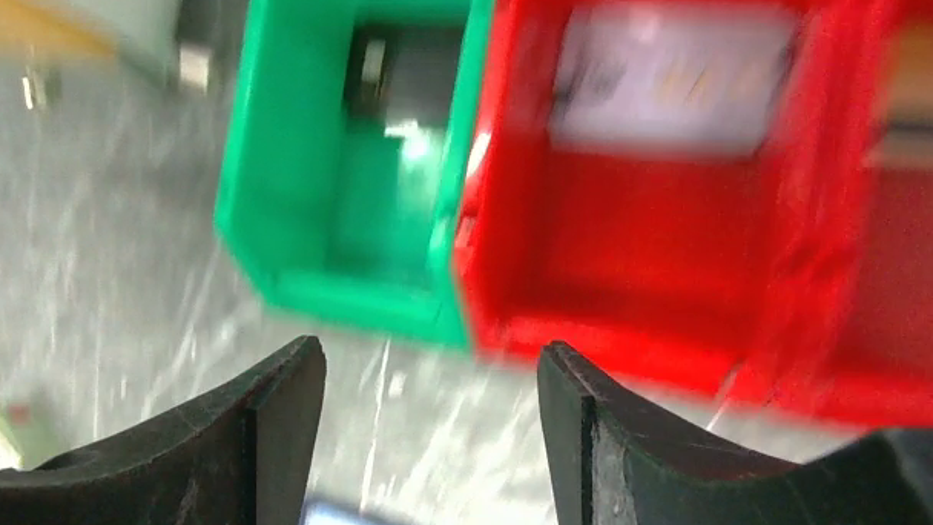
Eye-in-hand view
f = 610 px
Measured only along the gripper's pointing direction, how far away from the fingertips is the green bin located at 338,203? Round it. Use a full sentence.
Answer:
Along where the gripper points, the separation between its tips and the green bin located at 338,203 is 17 cm.
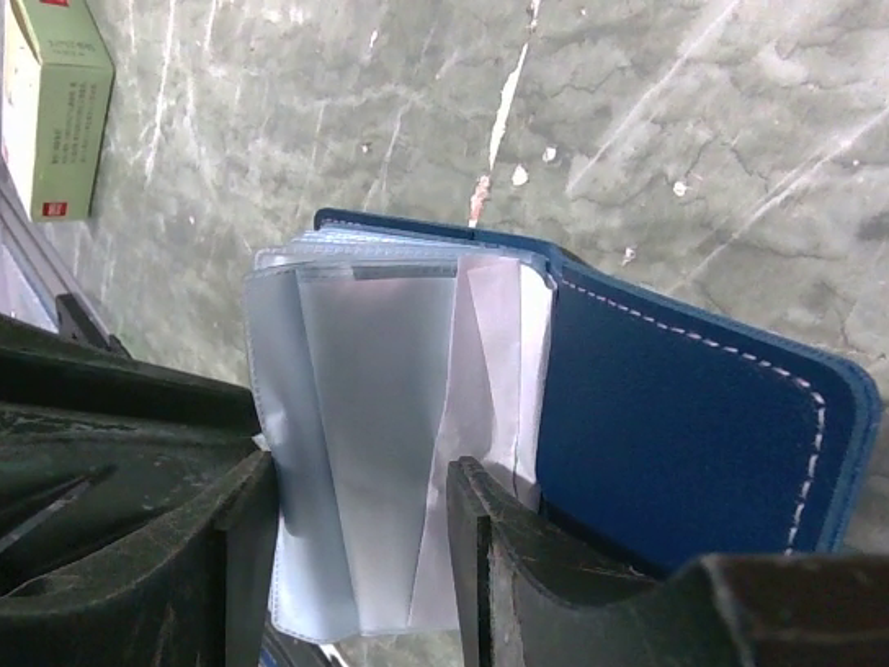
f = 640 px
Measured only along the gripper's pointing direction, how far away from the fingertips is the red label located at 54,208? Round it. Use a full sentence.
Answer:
Along where the gripper points, the separation between its tips and the red label located at 54,208 is 22 cm.
